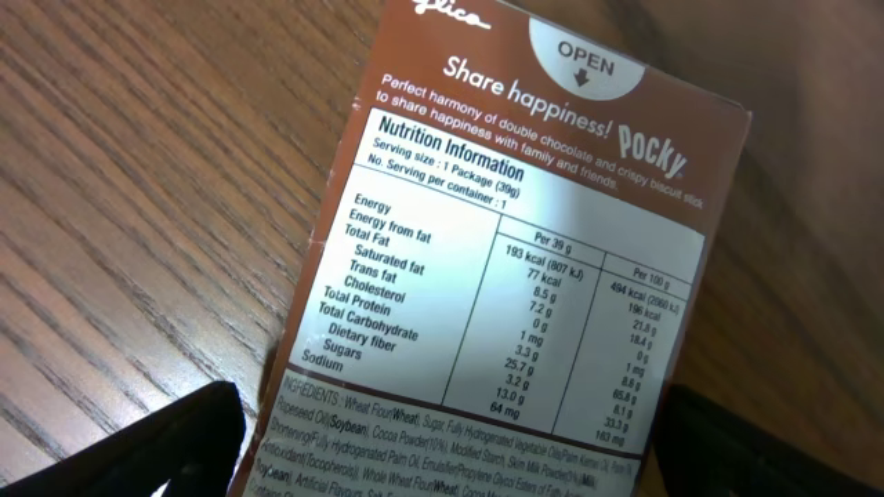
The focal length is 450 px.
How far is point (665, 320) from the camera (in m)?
0.09
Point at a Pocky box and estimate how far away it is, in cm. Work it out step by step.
Pixel: (554, 236)
Edges: (314, 232), (678, 348)
Apparent size = sqrt((678 - 314)^2 + (348 - 232)^2) = 382 px
Actual size ≈ 7.5 cm
Distance = focal length * actual size / apparent size = 450 * 7.5 / 382 = 8.8 cm
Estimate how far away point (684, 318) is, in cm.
9.0
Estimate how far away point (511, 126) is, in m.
0.09
